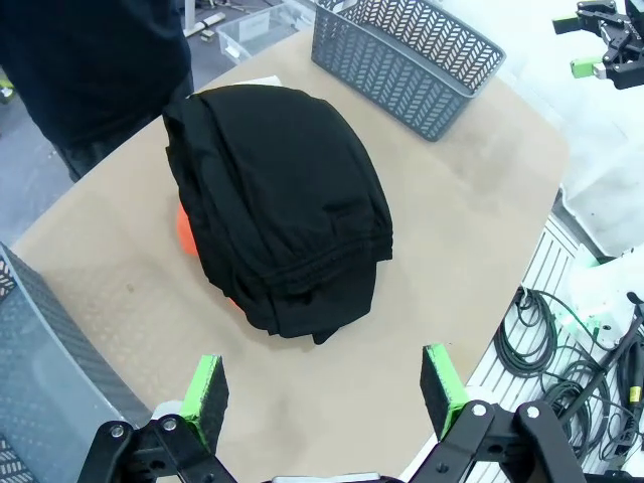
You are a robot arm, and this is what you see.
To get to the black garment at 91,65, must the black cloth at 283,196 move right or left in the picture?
left

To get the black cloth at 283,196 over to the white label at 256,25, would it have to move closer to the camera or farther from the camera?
farther

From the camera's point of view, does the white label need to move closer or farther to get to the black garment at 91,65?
closer

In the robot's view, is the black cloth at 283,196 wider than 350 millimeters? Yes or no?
no

